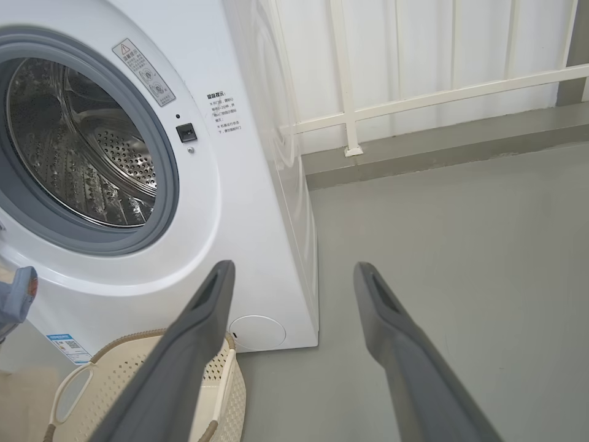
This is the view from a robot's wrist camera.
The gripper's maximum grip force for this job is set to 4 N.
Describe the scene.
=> A white front-loading washing machine stands on a grey floor, with its metal drum visible. A light-coloured basket with holes sits in front of it, and a white railing runs along the wall behind. Two grey gripper fingers reach in from the bottom of the view.
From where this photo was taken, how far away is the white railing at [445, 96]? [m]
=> Roughly 1.089 m.
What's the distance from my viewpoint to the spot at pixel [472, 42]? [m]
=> Roughly 1.009 m.
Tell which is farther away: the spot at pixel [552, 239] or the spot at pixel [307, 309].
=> The spot at pixel [552, 239].
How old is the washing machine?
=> I can't tell its age from the photo.
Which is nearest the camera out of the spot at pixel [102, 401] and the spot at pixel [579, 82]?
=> The spot at pixel [102, 401].
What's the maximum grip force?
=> 4 N
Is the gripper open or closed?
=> It's open.
